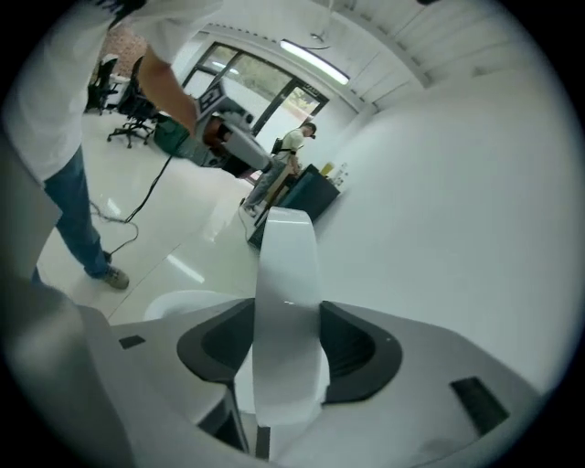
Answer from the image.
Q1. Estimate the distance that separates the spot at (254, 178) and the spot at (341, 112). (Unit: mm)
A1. 2445 mm.

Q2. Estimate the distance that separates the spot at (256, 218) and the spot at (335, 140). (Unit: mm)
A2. 2112 mm.

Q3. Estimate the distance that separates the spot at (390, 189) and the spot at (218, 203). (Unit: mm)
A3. 1914 mm.

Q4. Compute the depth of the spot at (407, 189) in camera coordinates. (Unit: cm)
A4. 60.5 cm.

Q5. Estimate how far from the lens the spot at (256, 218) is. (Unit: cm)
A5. 214.1 cm.

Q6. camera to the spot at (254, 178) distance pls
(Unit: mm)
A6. 3223 mm.

